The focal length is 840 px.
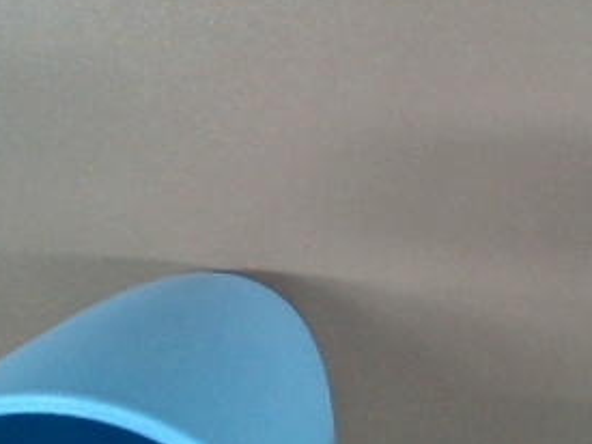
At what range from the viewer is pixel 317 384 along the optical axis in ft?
0.618

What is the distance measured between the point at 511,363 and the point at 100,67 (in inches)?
5.16

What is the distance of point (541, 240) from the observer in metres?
0.210

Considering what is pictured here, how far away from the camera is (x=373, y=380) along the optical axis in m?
0.225

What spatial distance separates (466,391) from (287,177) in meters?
0.075

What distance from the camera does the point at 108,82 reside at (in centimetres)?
21.6

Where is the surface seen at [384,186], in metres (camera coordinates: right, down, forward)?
(0.023, -0.009, 0.212)

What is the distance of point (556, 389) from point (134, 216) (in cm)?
12.1

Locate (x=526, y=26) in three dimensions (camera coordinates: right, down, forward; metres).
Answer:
(0.056, -0.048, 0.198)

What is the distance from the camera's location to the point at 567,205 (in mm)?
207

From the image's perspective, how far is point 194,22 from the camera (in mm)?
210

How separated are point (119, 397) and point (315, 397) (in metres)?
0.063

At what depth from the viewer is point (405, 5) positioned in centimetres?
20.1

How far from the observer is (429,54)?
0.667ft

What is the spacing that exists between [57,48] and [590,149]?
0.136 m

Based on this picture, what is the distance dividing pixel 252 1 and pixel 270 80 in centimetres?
2.0

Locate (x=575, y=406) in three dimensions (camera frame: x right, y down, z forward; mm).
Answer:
(76, 50, 219)

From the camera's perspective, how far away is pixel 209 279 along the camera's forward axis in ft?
0.698
